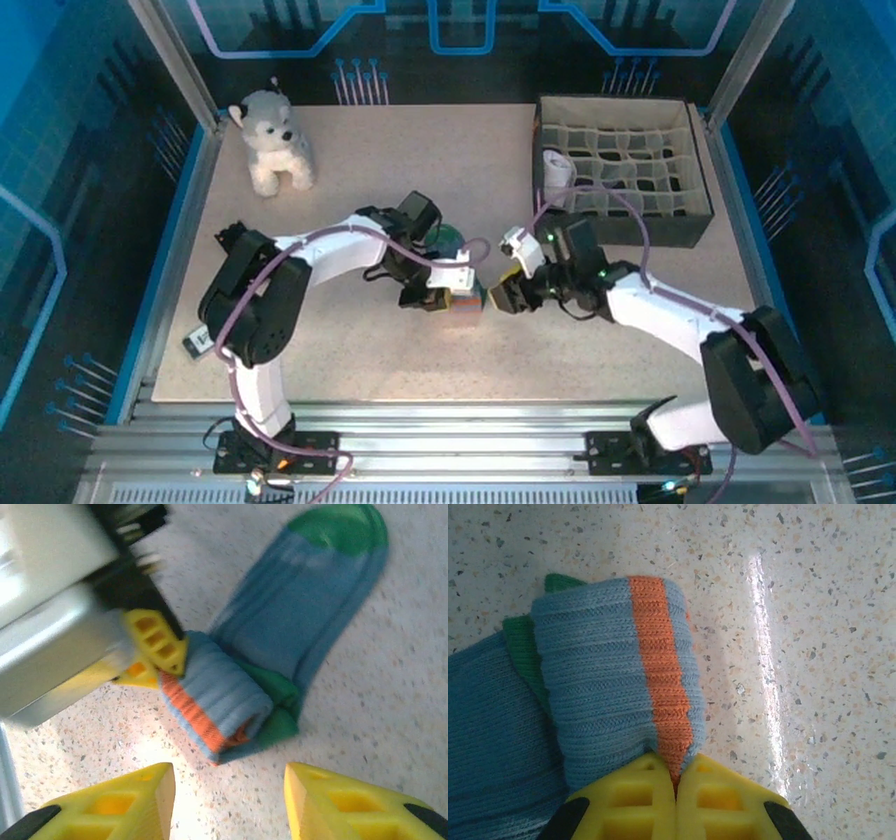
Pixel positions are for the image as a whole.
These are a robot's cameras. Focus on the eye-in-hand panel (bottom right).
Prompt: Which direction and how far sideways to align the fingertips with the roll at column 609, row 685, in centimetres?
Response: Left: 2.0 centimeters.

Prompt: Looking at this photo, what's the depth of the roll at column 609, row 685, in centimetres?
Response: 8.1 centimeters.

